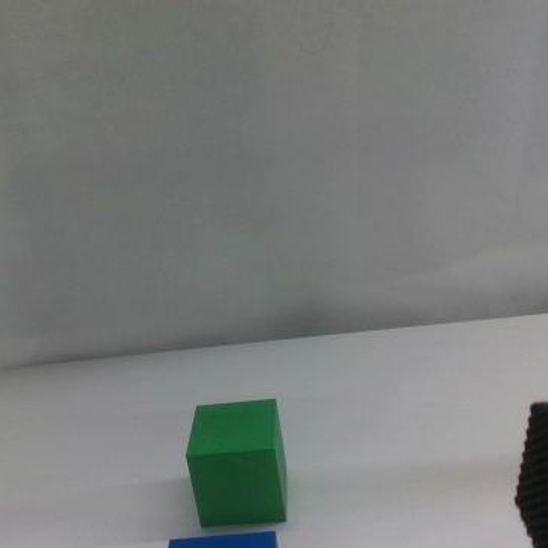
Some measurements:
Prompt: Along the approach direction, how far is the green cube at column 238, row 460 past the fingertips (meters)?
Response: 0.216

